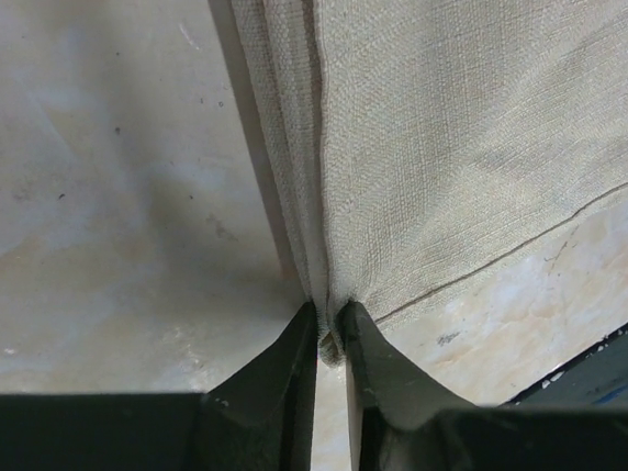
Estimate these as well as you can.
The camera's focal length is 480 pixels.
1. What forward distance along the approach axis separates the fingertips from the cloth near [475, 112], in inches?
around 1.7 in
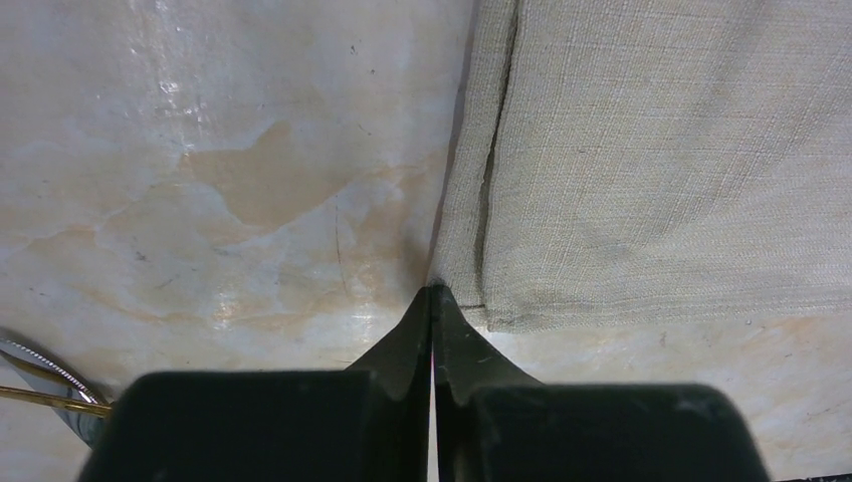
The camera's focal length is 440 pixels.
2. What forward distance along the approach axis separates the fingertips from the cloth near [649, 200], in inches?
around 0.7 in
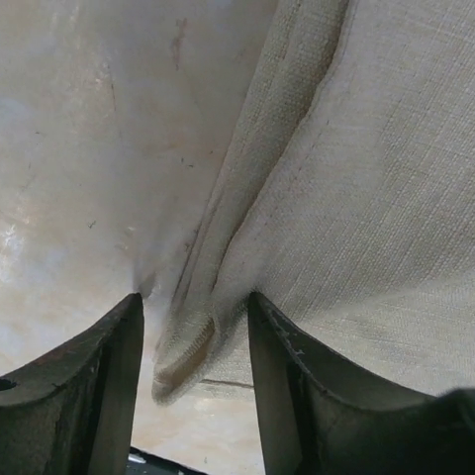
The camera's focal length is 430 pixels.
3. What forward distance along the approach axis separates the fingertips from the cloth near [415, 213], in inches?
around 0.4 in
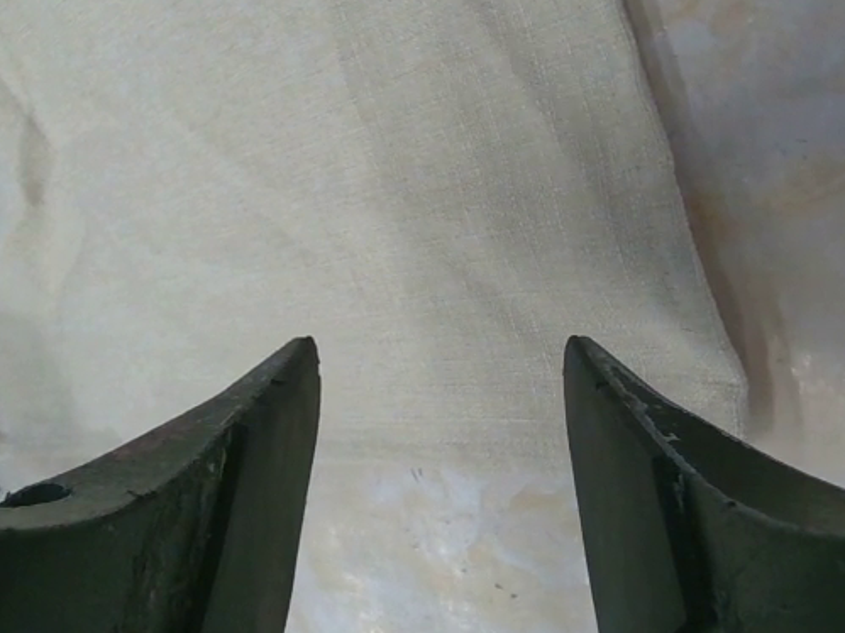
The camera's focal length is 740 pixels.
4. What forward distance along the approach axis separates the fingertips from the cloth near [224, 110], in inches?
around 4.1 in
